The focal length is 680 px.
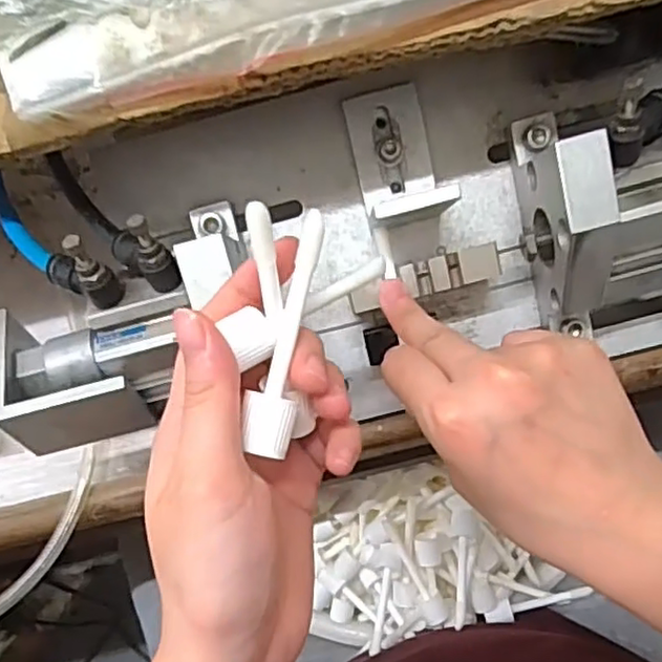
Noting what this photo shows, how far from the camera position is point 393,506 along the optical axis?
1.573ft

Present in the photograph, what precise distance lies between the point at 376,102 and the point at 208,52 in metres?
0.105

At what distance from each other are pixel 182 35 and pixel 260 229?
9.1 centimetres

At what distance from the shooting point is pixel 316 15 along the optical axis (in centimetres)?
25.8

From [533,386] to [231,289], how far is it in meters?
0.109

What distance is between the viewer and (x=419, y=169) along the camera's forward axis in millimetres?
345

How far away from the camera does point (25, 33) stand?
274mm

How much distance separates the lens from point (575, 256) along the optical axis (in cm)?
29.0

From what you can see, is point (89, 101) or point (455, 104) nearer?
point (89, 101)

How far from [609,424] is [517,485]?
0.038m

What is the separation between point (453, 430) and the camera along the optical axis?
0.234m

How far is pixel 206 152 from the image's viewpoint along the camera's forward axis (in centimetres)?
36.2

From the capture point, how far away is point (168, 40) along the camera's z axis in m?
0.267

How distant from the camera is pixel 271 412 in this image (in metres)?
0.224

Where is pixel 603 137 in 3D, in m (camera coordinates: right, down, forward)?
(0.106, -0.071, 0.280)

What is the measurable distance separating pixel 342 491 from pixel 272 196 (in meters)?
0.238

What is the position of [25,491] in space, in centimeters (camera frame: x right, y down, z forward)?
(-17.1, 9.3, 37.6)

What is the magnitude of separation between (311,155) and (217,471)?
0.198 m

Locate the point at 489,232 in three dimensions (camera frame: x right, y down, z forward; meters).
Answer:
(0.079, -0.044, 0.351)
